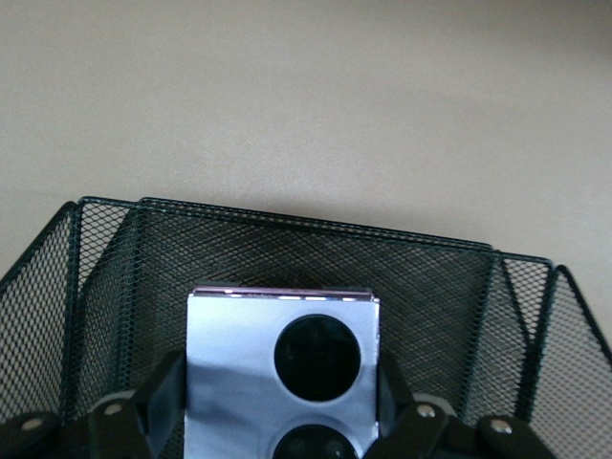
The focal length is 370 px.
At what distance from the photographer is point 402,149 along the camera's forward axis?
0.253 metres

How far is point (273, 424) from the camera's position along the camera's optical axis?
0.457 feet

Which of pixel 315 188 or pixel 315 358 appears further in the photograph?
pixel 315 188

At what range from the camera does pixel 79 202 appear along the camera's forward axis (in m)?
0.173

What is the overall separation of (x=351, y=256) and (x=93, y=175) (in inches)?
7.10

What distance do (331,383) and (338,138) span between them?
16.4 cm

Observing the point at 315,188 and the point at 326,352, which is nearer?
the point at 326,352

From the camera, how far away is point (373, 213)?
0.255 metres

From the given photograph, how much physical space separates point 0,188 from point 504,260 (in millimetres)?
336

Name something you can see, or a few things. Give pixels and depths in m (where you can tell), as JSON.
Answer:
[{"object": "mesh wall", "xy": [430, 277]}, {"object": "phone", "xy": [287, 369], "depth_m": 0.140}]

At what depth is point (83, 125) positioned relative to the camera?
0.240 meters

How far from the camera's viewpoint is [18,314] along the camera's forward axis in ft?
0.481

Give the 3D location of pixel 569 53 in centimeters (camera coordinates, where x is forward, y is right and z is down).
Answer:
(25.4, 18.0, -12.3)

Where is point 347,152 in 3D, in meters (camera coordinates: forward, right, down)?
(0.251, 0.026, -0.053)

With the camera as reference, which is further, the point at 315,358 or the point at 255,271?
the point at 255,271

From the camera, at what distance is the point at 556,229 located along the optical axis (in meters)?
0.264

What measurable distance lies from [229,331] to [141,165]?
153 mm

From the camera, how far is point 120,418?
0.105 metres
